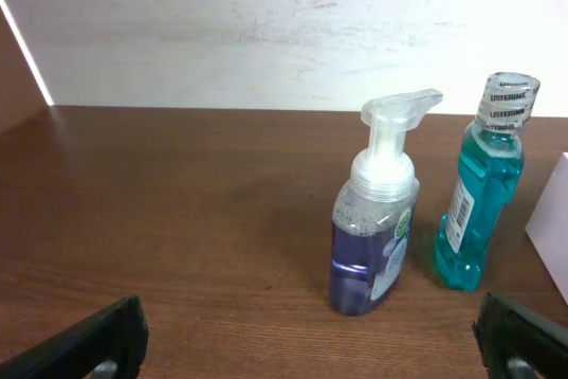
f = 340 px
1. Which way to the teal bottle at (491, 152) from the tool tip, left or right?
right
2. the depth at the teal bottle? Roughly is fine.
0.23 m
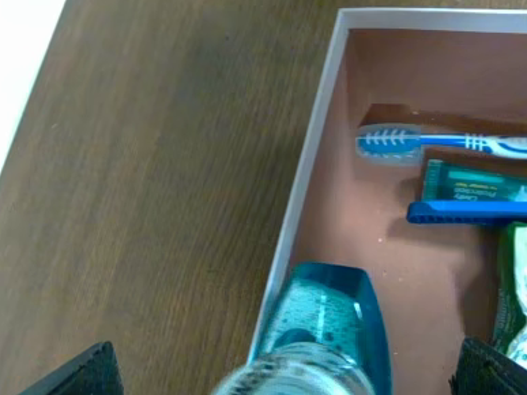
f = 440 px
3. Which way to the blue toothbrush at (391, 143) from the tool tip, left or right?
right
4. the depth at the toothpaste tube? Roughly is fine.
0.24 m
